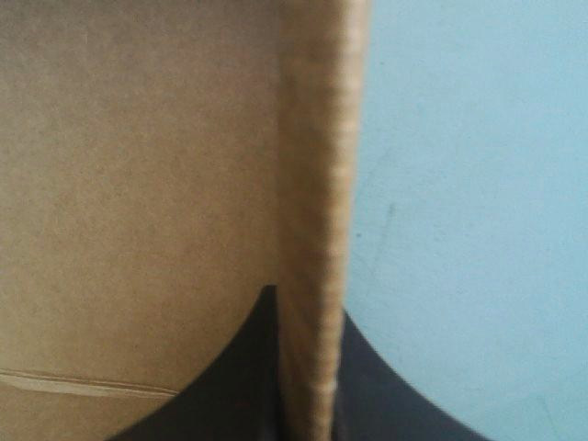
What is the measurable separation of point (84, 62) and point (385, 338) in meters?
0.31

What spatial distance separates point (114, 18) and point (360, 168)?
0.966ft

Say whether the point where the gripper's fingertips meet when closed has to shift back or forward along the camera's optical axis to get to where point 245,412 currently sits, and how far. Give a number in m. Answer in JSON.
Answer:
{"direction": "back", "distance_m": 0.056}

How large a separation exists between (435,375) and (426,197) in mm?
149

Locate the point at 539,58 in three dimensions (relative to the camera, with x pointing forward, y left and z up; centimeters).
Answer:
(43.3, -23.3, 13.3)

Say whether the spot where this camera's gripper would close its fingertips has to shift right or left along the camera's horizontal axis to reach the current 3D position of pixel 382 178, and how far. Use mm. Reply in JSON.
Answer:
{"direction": "right", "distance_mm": 80}

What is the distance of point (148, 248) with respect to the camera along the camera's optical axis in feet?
0.55

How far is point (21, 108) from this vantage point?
156mm

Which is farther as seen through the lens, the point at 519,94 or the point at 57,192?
the point at 519,94

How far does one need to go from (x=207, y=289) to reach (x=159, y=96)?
0.235 ft

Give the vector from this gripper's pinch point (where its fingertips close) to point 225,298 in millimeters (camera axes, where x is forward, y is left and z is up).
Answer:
(47, 27, -5)

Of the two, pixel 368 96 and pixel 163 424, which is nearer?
pixel 163 424

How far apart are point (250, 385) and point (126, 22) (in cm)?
12.5

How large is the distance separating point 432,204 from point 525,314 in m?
0.12

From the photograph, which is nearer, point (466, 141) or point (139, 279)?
point (139, 279)

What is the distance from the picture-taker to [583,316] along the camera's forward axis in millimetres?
373

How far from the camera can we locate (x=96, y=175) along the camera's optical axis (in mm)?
161

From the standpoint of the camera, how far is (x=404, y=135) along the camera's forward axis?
42.2cm

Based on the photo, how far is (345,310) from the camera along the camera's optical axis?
378 millimetres

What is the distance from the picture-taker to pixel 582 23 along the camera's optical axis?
17.31 inches

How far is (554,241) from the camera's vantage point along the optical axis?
1.280ft

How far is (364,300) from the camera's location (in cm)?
38.6

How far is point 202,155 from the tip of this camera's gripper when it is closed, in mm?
68

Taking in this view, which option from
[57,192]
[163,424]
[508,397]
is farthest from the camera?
[508,397]

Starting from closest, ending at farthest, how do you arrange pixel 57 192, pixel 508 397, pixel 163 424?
1. pixel 163 424
2. pixel 57 192
3. pixel 508 397

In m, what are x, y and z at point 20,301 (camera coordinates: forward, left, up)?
(0.173, 0.103, -0.039)

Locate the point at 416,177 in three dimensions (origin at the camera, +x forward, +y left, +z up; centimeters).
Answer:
(41.1, -11.2, 1.9)
